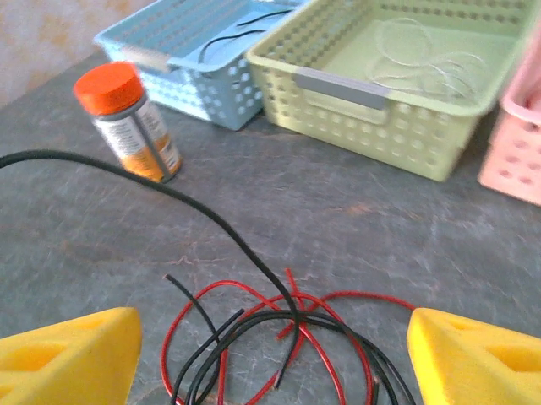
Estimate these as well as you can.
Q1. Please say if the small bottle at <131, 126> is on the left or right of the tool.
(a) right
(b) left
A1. b

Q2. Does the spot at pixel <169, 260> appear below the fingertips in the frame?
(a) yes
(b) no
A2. b

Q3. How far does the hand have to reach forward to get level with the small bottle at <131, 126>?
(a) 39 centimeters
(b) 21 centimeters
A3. b

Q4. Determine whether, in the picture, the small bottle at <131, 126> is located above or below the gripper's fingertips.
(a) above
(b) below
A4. a

